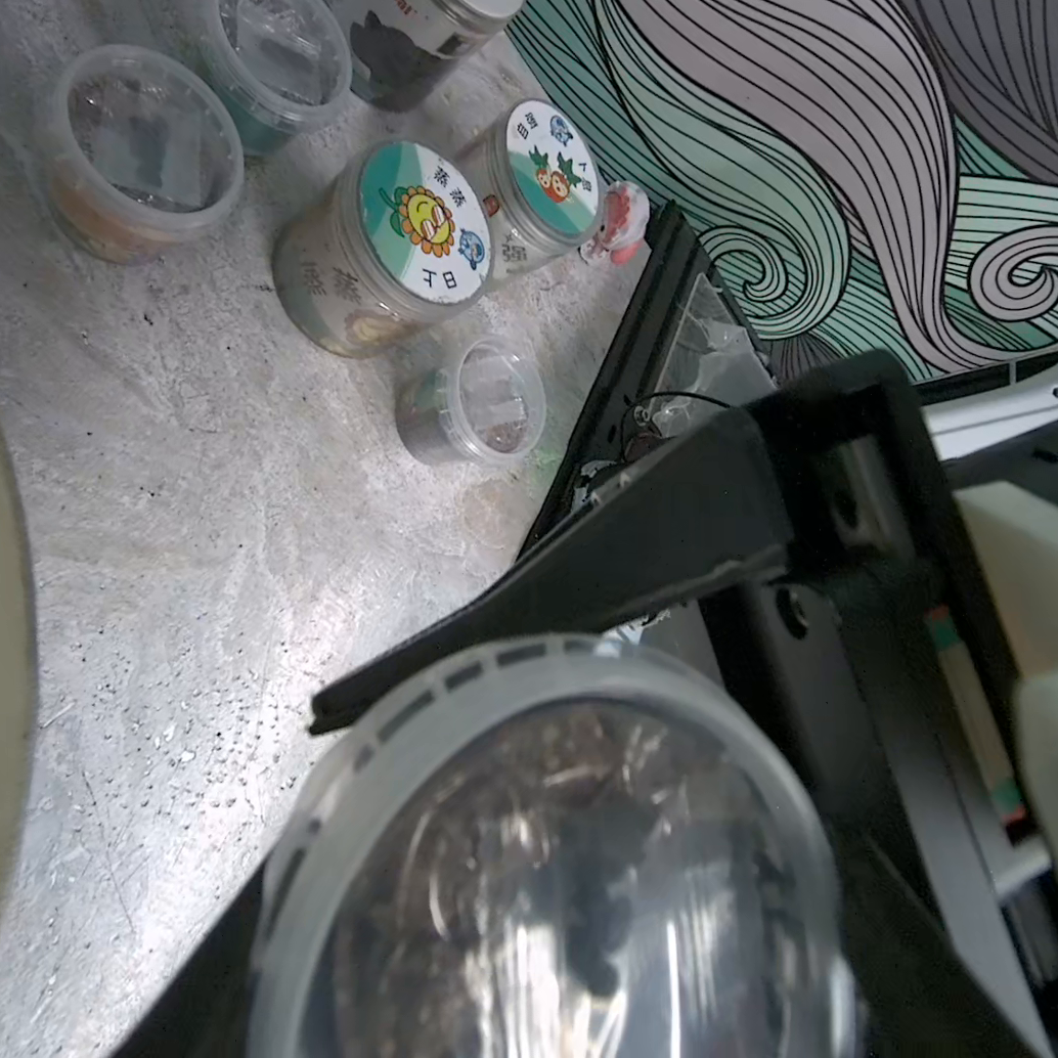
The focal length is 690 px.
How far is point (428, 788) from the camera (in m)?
0.08
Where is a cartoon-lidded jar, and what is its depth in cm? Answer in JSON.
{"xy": [384, 258], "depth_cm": 31.2}
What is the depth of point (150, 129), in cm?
27.4
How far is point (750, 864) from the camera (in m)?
0.09
